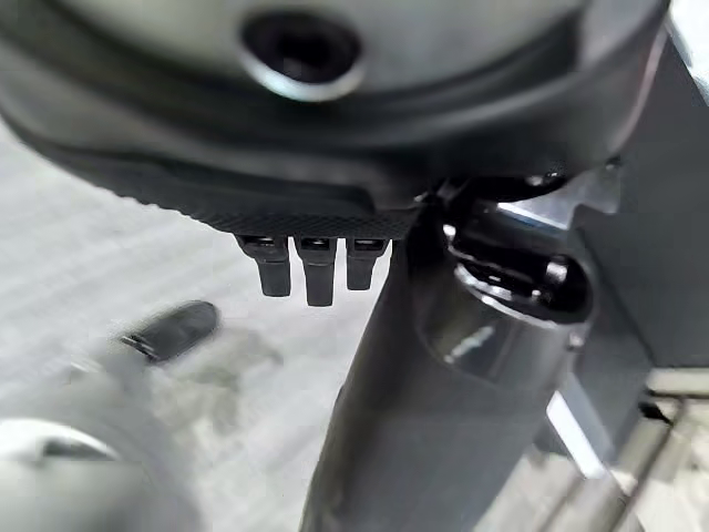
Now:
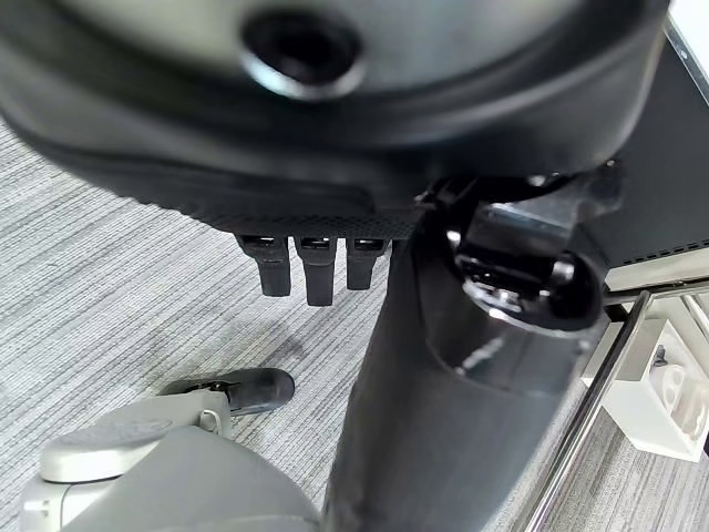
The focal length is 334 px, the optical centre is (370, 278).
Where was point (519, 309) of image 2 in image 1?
on the gripper
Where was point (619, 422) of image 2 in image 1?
[640, 522]
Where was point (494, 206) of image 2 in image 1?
moved
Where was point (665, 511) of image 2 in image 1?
out of view
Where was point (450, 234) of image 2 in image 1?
moved
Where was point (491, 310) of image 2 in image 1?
moved
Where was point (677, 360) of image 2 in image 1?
[707, 469]
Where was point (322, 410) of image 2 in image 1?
hidden
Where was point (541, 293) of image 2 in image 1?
on the gripper
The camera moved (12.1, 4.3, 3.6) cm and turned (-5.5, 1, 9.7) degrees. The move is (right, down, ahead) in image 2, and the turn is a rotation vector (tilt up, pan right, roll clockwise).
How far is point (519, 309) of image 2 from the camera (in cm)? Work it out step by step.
In image 1: it moves with the camera, so can't triangulate
Depth by eye: about 5.8 cm
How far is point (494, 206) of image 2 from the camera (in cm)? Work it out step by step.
In image 1: it moved, so can't triangulate
Depth by eye: about 6.0 cm
